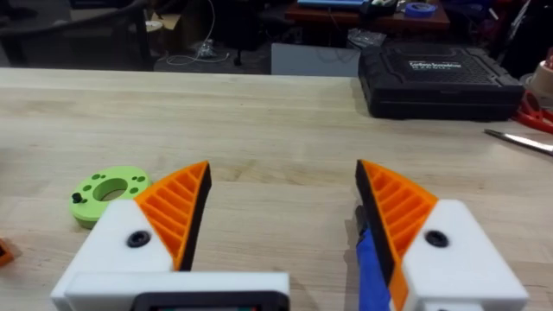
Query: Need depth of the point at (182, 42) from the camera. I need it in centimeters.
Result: 302.6cm
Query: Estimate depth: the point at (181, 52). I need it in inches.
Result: 117.6in
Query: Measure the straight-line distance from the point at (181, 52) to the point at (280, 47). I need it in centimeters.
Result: 179.6cm
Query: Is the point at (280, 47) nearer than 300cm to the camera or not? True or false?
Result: true
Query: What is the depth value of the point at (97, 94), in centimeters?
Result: 59.2cm
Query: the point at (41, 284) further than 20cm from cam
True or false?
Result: true
